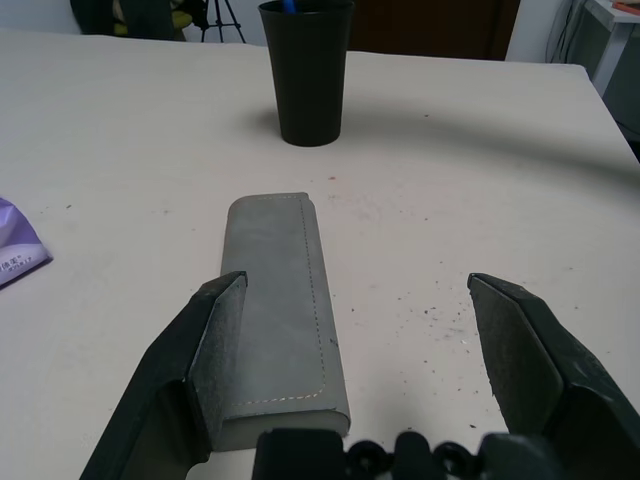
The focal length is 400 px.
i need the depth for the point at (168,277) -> 9.4 in.
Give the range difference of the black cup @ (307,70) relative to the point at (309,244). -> 4.0 in.
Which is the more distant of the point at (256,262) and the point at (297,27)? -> The point at (297,27).
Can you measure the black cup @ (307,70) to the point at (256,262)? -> 7.6 in.
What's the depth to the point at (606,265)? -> 9.3 in.
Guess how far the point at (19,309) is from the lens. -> 8.7 in.
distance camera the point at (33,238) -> 9.3 in.
